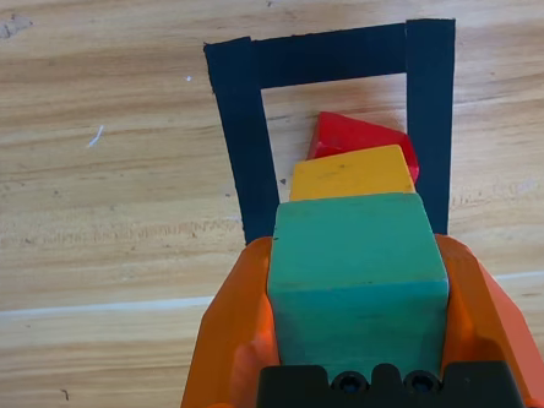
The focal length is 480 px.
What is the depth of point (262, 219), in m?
0.240
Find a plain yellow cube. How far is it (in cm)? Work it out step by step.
Position in the image: (375, 170)
Opposite edges: (292, 177), (407, 168)
Size in pixels = √((407 - 292)² + (177 - 168)²) = 115 px
Actual size ≈ 3.9 cm
Depth = focal length · actual size / size in pixels = 480 · 3.9 / 115 = 16.3 cm
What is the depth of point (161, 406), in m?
0.312
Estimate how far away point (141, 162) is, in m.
0.225
